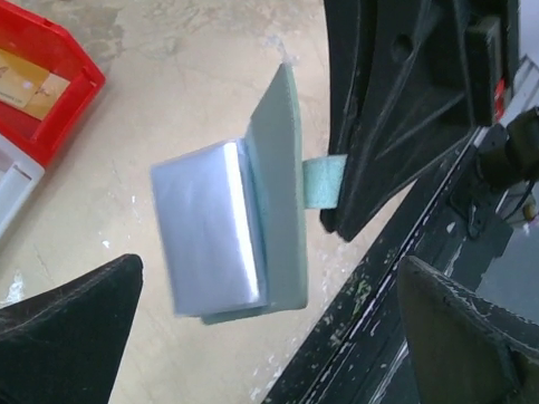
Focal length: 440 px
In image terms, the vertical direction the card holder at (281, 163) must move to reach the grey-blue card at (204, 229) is down.
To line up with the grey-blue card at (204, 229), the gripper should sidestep left.
